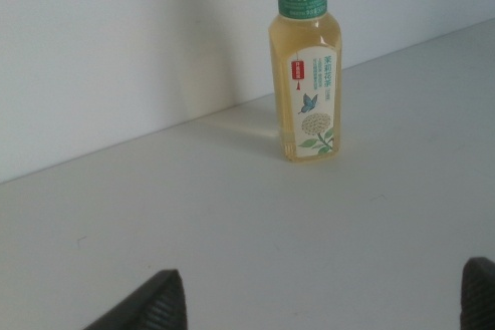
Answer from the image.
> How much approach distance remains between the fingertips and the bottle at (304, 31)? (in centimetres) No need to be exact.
30 cm forward.
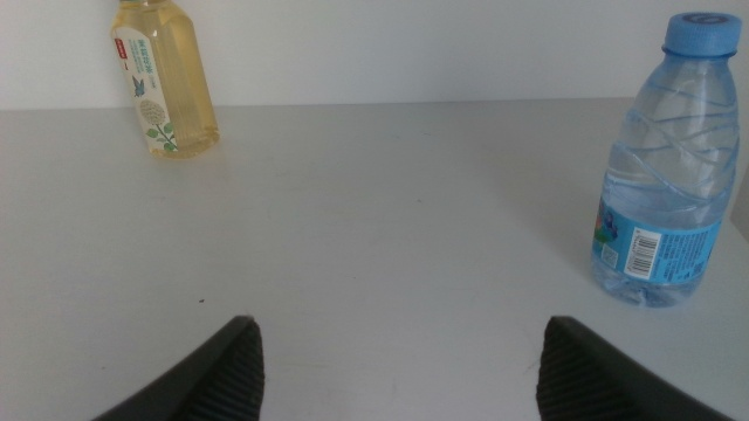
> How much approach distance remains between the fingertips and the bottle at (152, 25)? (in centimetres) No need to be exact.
39 cm forward.
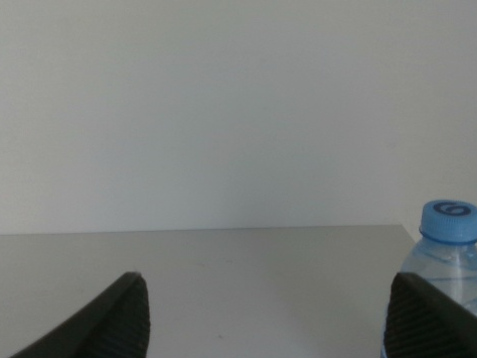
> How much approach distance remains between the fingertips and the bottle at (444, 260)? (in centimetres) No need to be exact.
12 cm forward.
